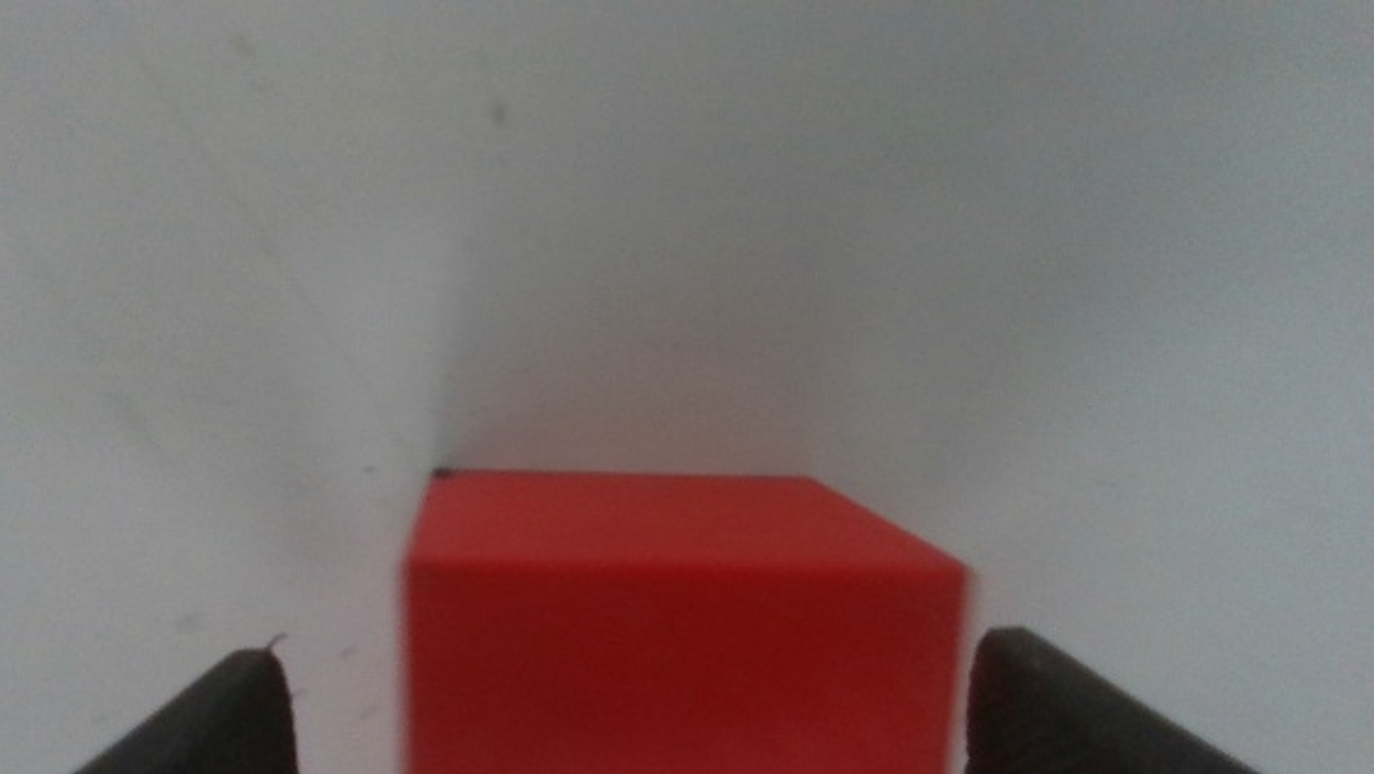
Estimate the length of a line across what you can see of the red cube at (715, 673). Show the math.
True size ≈ 5.8 cm
Opposite edges: (408, 673), (957, 673)
Size in the image = 957 − 408 = 549 px
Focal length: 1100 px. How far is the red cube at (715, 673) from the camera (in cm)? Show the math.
Depth = focal length × true size / size in the image = 1100 × 5.8 / 549 = 11.6 cm
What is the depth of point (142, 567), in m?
0.144
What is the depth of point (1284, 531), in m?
0.156
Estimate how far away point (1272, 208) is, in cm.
14.7
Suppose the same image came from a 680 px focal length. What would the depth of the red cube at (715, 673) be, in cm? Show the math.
Depth = focal length × true size / size in the image = 680 × 5.8 / 549 = 7.2 cm
